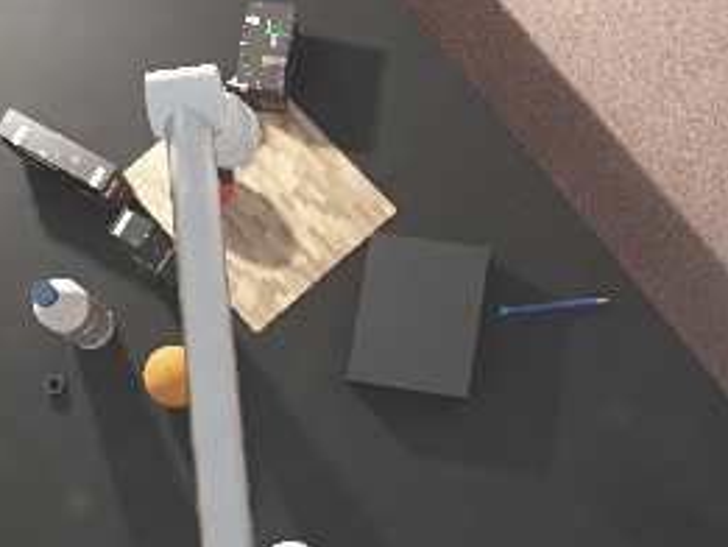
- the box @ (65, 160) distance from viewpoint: 113.6 centimeters.
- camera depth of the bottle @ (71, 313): 103.1 centimeters.
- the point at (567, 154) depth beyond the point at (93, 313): 46.4 centimeters.
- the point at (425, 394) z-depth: 111.7 centimeters.
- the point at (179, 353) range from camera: 108.9 centimeters.
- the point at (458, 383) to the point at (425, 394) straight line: 4.8 centimeters.
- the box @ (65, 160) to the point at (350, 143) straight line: 39.0 centimeters.
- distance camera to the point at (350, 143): 124.0 centimeters.
